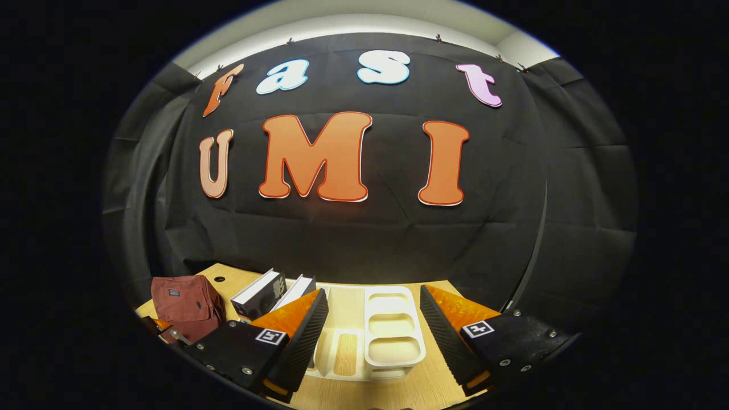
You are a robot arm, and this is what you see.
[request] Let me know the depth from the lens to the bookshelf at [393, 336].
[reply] About 23 cm.
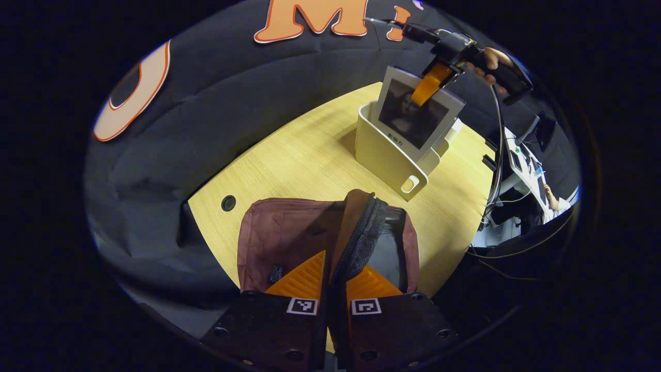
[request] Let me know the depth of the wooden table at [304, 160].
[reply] About 47 cm.
